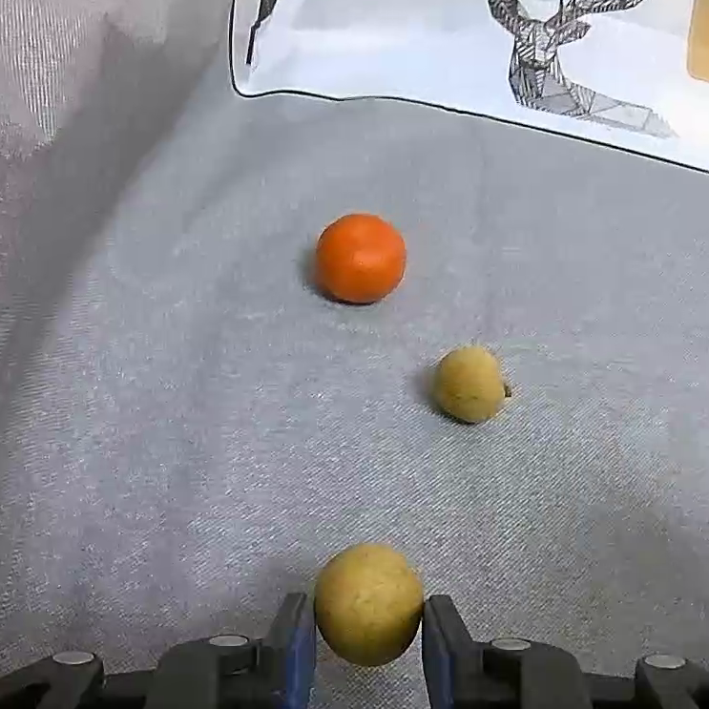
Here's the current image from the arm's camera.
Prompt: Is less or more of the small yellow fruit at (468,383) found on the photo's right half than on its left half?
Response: more

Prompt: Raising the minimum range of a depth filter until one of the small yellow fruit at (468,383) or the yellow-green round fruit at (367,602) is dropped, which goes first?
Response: the yellow-green round fruit

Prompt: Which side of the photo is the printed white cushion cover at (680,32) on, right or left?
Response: right

